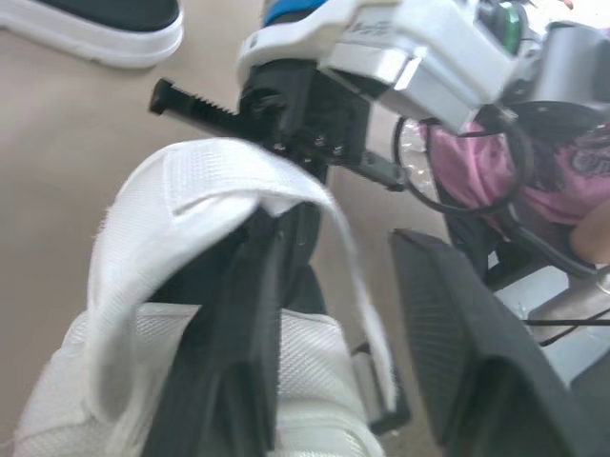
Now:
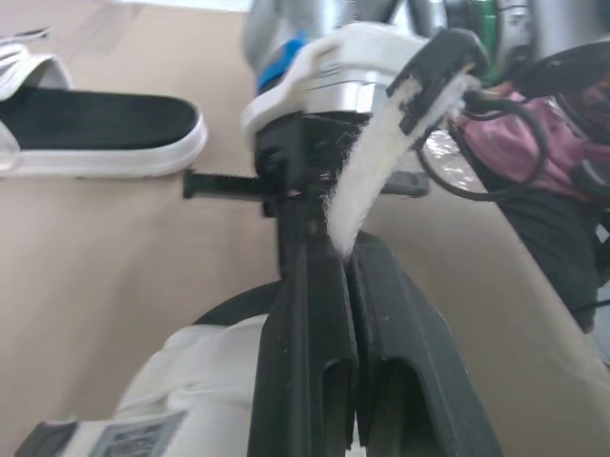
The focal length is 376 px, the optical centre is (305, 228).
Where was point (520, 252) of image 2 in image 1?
hidden
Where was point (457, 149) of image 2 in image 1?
[423, 149]
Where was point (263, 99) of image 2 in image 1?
[277, 32]
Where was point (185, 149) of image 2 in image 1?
[152, 46]
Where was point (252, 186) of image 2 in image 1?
[231, 123]
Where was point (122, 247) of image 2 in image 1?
[46, 137]
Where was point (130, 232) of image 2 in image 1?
[60, 122]
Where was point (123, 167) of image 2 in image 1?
[70, 38]
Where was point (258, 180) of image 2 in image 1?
[239, 119]
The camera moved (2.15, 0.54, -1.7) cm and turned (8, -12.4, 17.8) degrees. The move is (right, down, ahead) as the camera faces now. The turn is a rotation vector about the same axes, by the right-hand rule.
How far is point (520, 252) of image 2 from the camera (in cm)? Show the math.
Same point in image 1: hidden, so can't triangulate
Depth ≈ 26.4 cm
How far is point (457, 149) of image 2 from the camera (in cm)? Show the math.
Same point in image 1: (423, 149)
Lens distortion: small
Corrected for the turn = (423, 149) rotated by (-8, 12.4, -17.8) degrees = (490, 150)
Shift in x = 490 - 457 = 33 px
Pixels from centre = 490 - 305 = 185 px
Depth = (focal length * move right - pixels from centre * move ahead) / shift = (376 * 2.15 - 185 * (-1.7)) / 33 = (808.4 - (-314.5)) / 33 = 1122.9 / 33 = 34.0 cm
